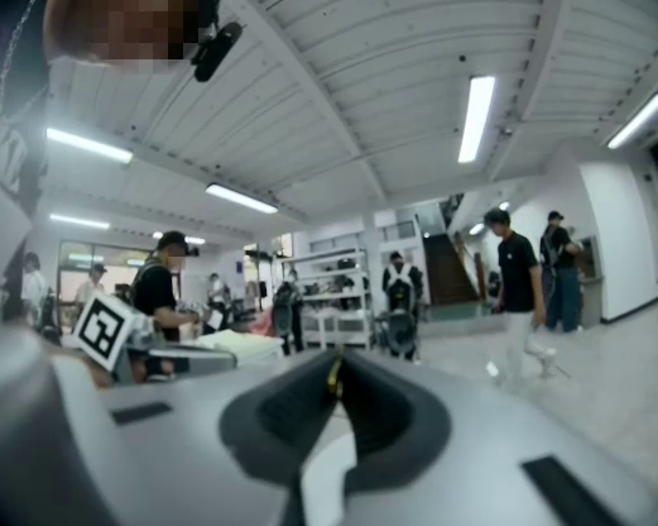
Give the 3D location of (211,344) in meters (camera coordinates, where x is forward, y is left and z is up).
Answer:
(1.371, 0.971, -0.673)

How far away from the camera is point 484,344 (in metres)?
2.25

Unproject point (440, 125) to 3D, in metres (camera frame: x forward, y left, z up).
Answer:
(1.768, -1.338, 1.673)

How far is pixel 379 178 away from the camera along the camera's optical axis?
10.046 ft

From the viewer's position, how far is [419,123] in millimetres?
1773

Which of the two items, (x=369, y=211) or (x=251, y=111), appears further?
(x=369, y=211)

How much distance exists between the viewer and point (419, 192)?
130.36 inches

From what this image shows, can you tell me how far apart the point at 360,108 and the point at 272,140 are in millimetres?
1093

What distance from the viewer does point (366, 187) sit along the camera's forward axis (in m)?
3.39

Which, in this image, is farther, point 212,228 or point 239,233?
point 239,233

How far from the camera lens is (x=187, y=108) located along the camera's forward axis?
1275 mm

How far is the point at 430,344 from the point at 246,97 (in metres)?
4.13

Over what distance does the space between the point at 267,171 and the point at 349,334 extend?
3284 millimetres

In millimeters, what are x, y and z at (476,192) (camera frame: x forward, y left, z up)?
(3452, -3362, 1595)

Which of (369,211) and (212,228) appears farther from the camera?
(212,228)

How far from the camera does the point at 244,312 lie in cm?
616.6

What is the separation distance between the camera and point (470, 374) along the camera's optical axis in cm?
163.8

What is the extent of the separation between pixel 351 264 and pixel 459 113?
2.96 meters

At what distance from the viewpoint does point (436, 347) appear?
105.18 inches

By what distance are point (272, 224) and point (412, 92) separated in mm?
4309

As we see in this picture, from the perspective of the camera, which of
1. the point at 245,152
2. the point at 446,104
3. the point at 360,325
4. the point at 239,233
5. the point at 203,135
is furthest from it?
the point at 239,233

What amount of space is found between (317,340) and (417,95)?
13.509ft

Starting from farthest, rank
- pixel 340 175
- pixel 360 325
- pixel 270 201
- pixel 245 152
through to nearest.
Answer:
pixel 360 325 → pixel 270 201 → pixel 340 175 → pixel 245 152
